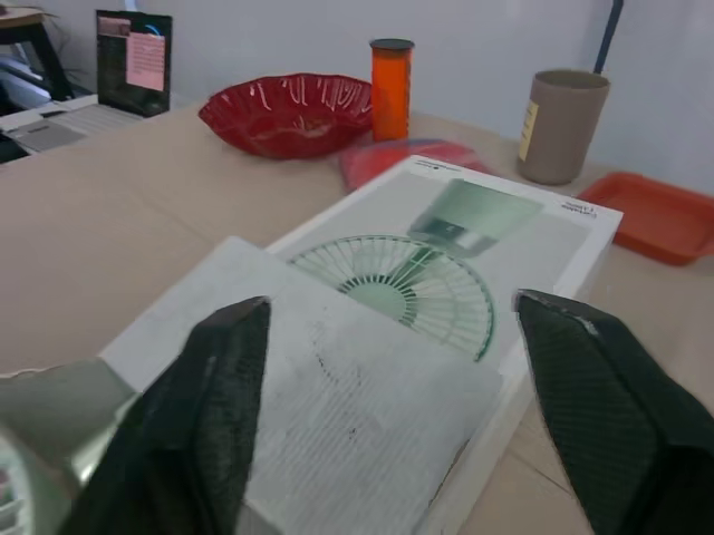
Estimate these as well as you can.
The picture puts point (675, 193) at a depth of 0.408 metres.
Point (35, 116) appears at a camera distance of 1.102 metres.
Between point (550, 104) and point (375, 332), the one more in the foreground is point (375, 332).
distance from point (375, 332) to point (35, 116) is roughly 1.320 metres
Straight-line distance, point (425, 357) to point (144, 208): 0.377 metres.
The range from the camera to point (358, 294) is 0.203 metres.
